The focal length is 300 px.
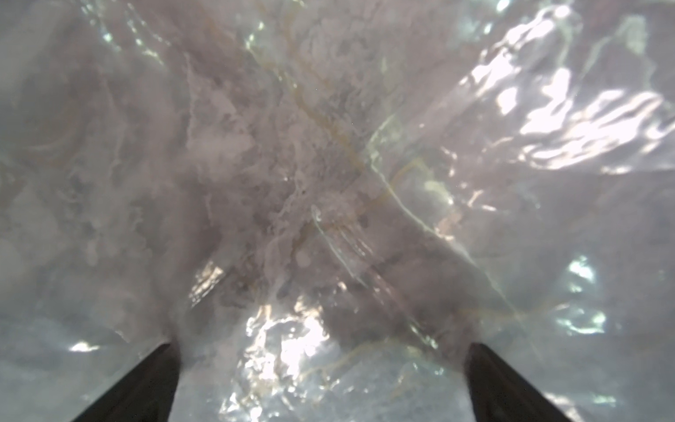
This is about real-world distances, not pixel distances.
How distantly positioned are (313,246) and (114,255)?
0.195ft

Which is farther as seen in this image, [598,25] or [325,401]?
[325,401]

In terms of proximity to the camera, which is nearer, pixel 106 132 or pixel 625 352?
pixel 106 132

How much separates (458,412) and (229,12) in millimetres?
135

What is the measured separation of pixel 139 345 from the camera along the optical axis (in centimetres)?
9.3

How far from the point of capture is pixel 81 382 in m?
0.094

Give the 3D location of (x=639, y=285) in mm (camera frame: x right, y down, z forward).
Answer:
(93, 21, 100)

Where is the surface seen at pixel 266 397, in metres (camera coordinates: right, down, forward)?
(-0.024, 0.058, 0.101)

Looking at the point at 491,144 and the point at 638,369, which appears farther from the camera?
the point at 638,369

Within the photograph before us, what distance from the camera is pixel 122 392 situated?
7.1 cm

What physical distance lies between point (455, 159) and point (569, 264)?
48 millimetres

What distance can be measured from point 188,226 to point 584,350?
0.428 ft

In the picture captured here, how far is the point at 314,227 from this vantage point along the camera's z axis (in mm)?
87

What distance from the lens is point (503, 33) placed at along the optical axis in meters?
0.079

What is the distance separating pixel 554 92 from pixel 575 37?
13 mm

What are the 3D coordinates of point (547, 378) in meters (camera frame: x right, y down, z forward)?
(0.069, 0.051, 0.107)

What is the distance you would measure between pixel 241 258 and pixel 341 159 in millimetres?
40

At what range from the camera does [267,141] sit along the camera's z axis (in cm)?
8.0

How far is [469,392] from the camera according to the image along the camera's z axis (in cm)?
10.1

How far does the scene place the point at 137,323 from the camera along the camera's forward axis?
91 millimetres

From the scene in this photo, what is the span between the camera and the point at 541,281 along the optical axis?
97 mm
